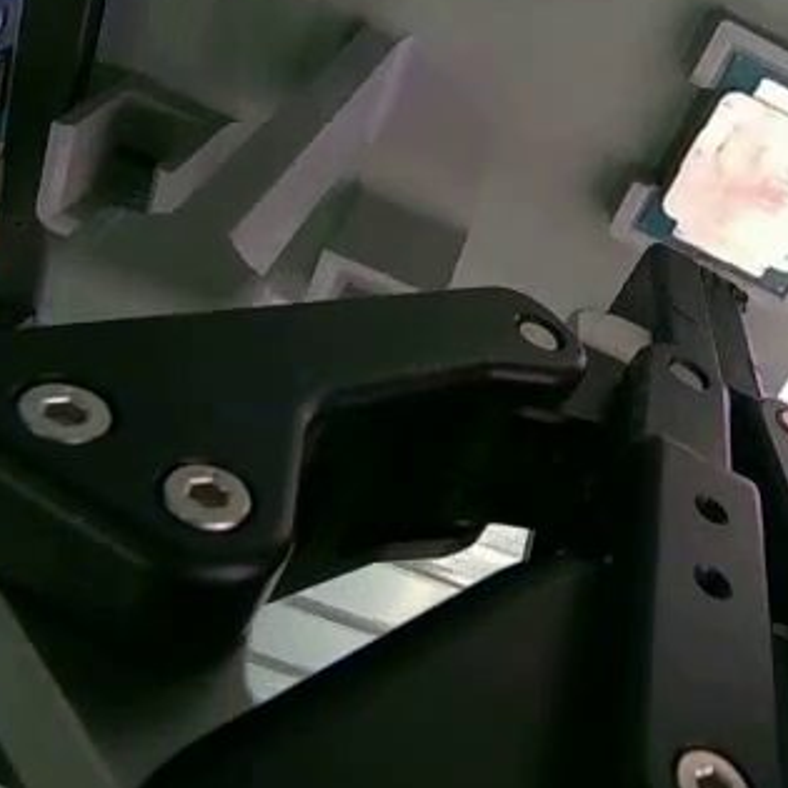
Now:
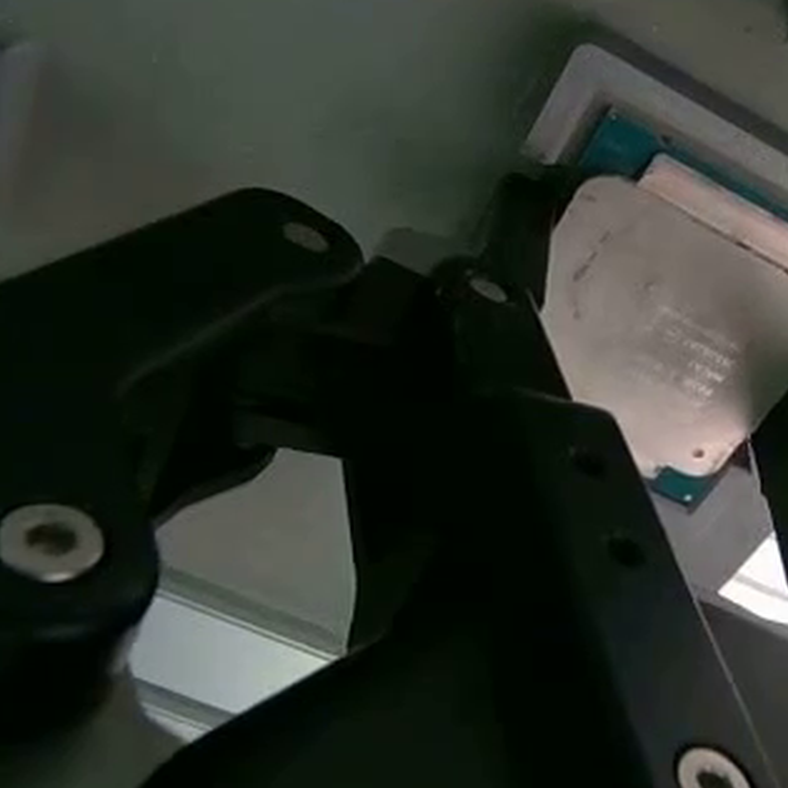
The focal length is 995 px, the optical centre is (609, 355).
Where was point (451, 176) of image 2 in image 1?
[643, 101]
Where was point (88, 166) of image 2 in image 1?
[436, 106]
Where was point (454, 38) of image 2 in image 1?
[648, 23]
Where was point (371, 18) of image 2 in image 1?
[603, 14]
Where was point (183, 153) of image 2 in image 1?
[492, 96]
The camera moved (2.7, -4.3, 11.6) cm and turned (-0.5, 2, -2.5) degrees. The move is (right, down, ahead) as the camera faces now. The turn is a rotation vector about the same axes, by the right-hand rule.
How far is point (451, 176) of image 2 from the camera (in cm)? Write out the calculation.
In image 1: (643, 101)
Lens distortion: small
Corrected for the turn = (643, 101) rotated by (0.5, -2, 2.5) degrees = (620, 93)
Disparity in x = 620 - 451 = 169 px
Pixels from centre = 620 - 609 = 11 px
Depth = (focal length × move right - pixels from centre × move ahead) / disparity = (995 × 2.7 - 11 × 11.6) / 169 = (2686.5 - 127.6) / 169 = 2558.9 / 169 = 15.1 cm
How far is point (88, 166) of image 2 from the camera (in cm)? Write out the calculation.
In image 1: (436, 106)
Lens distortion: small
Corrected for the turn = (436, 106) rotated by (0.5, -2, 2.5) degrees = (411, 87)
Disparity in x = 411 - 88 = 323 px
Pixels from centre = 411 - 609 = -198 px
Depth = (focal length × move right - pixels from centre × move ahead) / disparity = (995 × 2.7 - (-198) × 11.6) / 323 = (2686.5 - (-2296.8)) / 323 = 4983.3 / 323 = 15.4 cm
